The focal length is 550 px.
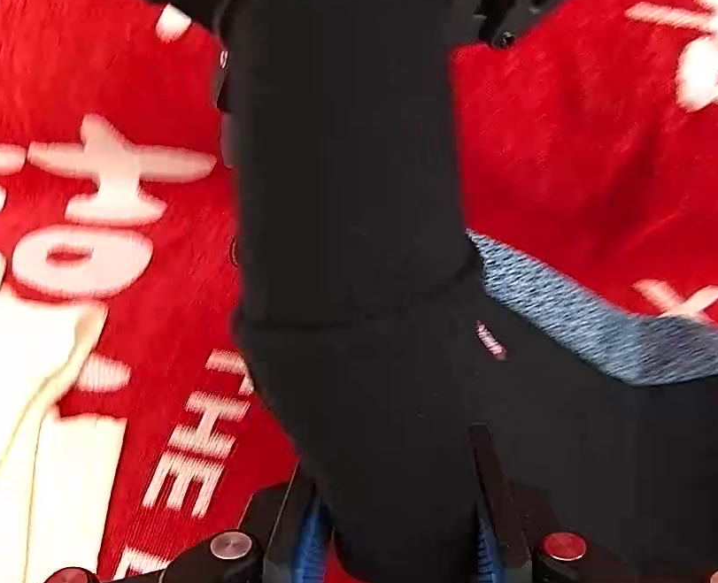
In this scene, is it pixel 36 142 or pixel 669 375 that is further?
pixel 36 142

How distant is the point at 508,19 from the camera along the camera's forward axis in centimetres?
10.3

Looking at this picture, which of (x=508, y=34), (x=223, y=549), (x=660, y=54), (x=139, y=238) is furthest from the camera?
(x=139, y=238)

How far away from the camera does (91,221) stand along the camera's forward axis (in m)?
0.341

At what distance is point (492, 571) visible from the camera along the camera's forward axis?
72 mm

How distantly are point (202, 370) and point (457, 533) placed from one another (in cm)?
19.8

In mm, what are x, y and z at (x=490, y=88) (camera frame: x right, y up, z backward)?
(69, 110, -275)

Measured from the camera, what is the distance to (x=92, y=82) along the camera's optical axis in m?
0.336

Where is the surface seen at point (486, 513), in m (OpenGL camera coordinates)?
(0.021, -0.038, -0.086)

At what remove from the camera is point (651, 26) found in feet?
0.752

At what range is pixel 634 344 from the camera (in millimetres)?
266

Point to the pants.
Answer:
(359,194)

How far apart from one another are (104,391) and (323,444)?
0.715 feet

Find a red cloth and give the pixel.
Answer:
[705, 194]

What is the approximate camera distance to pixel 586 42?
0.244m

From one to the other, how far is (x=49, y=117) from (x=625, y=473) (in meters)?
0.443

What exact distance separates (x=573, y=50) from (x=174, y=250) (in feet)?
0.822

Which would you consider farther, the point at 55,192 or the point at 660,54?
the point at 55,192

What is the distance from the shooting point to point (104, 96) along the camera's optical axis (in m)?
0.340
